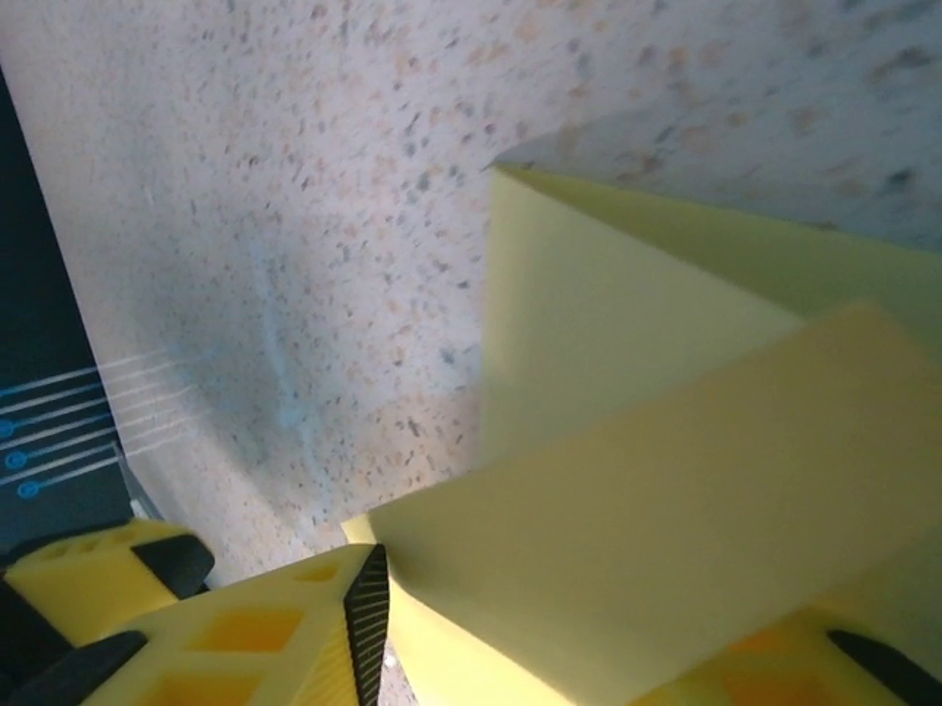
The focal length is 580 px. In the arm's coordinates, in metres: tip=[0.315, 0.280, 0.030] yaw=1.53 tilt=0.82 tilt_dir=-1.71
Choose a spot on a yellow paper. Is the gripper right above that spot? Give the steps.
Yellow paper: pixel (607, 558)
Going straight down, the gripper lands at: (481, 572)
Gap right in the picture ≈ 0.025 m
Gap up in the picture ≈ 0.021 m
Picture right, in the arm's axes = (cos(yaw), sin(yaw)) = (cos(1.53), sin(1.53)) = (0.041, 0.999)
Picture up, in the arm's axes = (-sin(yaw), cos(yaw)) = (-0.999, 0.041)
Move = gap right × picture right + gap up × picture up = 0.025 × (0.041, 0.999) + 0.021 × (-0.999, 0.041) = (-0.020, 0.026) m
New position = tip + move = (0.315, 0.280) + (-0.020, 0.026) = (0.295, 0.306) m
Distance to move = √((-0.020)² + 0.026²) = 0.033 m
Lined up (within 0.02 m)? 0.033 ≥ 0.02, so no
